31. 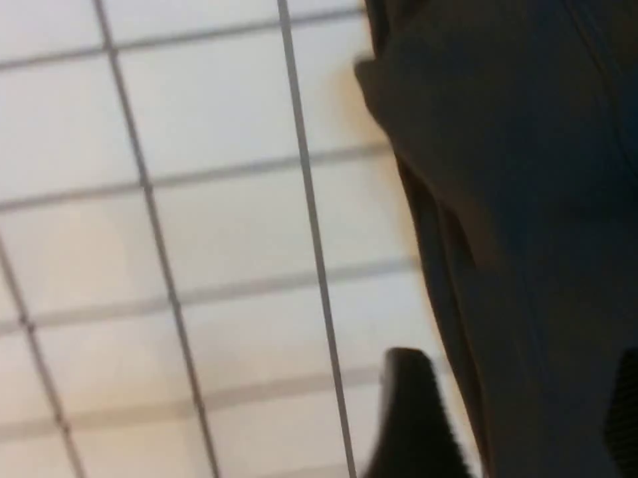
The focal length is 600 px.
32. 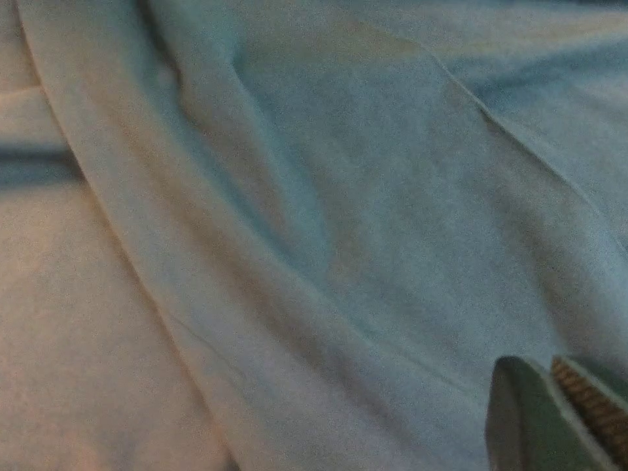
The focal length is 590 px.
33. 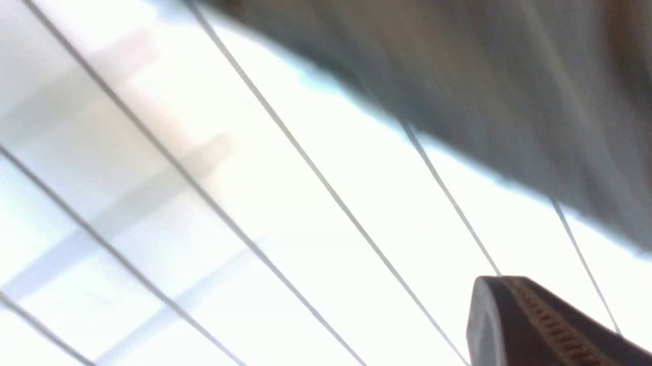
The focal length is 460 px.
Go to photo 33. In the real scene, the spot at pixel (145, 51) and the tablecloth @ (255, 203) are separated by 71 millimetres, point to point.
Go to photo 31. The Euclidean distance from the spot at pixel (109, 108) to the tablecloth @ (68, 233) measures 40 millimetres.
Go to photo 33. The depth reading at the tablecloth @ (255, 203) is 194 millimetres.
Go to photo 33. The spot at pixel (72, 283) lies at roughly 185 millimetres from the camera.
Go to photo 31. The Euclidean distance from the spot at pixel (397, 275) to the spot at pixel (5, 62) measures 127 millimetres.
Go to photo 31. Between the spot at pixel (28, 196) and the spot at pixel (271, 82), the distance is 77 millimetres.
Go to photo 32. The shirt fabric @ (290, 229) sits 252 millimetres from the camera.
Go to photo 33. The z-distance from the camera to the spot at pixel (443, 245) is 223 millimetres.
